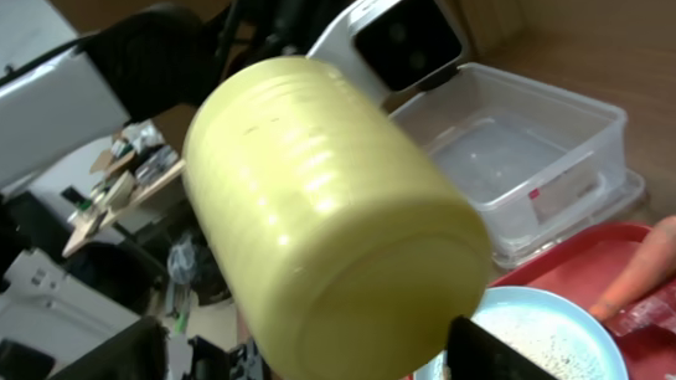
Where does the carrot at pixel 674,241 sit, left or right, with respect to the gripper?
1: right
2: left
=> 1
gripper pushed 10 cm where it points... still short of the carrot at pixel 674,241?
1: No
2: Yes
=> 2
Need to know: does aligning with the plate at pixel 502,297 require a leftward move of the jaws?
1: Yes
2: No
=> 2
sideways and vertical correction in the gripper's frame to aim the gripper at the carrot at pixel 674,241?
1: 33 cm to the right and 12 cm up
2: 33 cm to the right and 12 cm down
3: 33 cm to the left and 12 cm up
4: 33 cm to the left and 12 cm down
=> 2
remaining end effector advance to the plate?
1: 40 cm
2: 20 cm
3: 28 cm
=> 3
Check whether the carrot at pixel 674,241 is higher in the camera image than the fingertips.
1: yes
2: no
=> 1
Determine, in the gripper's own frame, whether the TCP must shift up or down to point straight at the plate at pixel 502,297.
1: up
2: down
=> 2
